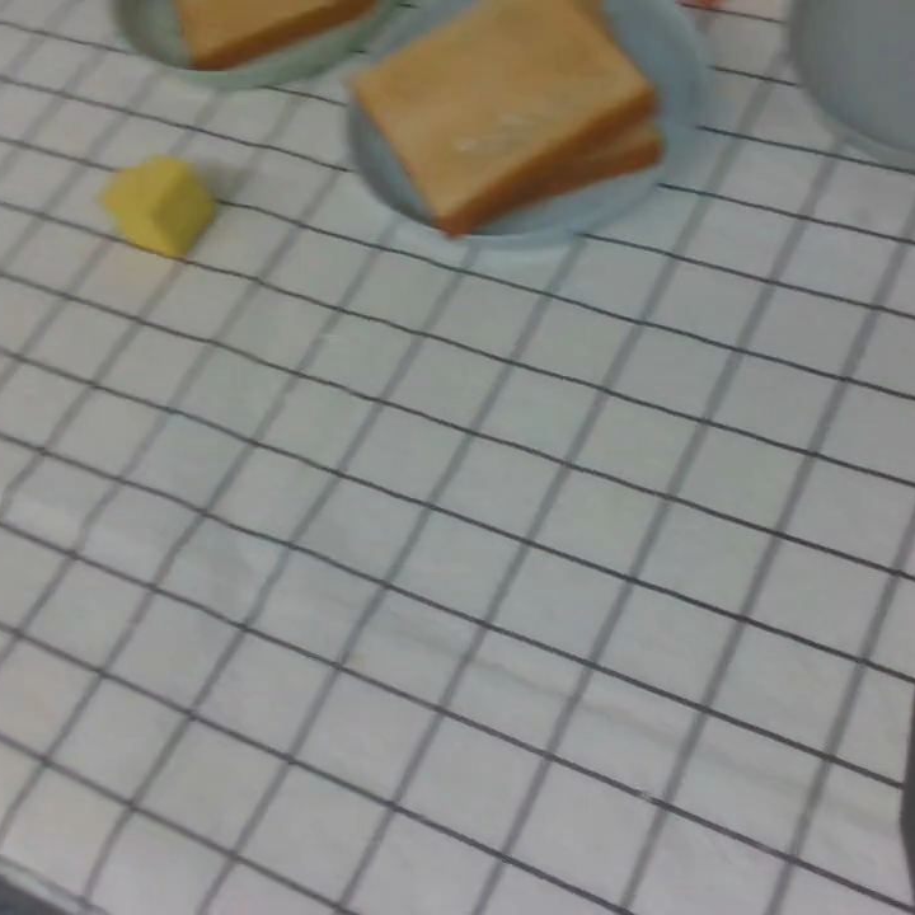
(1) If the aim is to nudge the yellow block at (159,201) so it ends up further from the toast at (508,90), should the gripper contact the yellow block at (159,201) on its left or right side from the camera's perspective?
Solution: Right
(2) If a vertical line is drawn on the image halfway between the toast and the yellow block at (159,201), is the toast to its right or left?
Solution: Right
